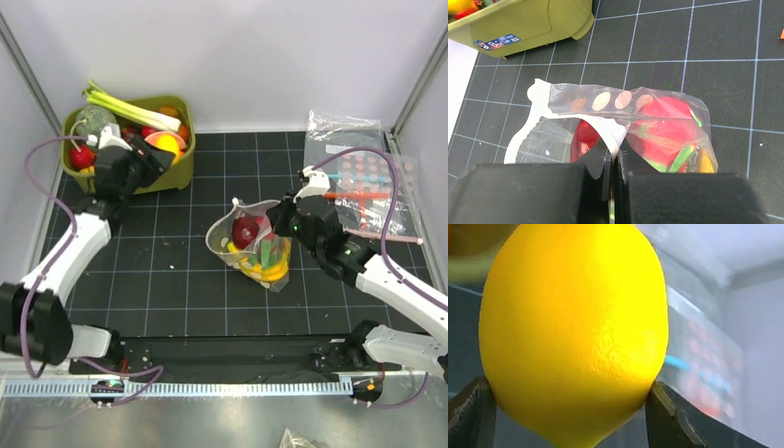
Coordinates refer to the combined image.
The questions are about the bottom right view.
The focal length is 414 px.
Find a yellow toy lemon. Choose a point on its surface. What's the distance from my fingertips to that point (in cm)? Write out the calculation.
Where the fingertips would meet: at (571, 391), depth ≈ 14.9 cm
Yellow toy lemon: at (573, 323), depth ≈ 12.1 cm
Forward = object depth − fingertip depth = 12.1 − 14.9 = -2.8 cm
Right of the fingertips ≈ 0.1 cm
Down from the fingertips ≈ -2.3 cm
Straight-line distance = √(forward² + right² + down²) = √((-2.8)² + 0.1² + (-2.3)²) = 3.6 cm
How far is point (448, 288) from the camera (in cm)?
40.7
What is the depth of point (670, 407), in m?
0.11
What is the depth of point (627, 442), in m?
0.56
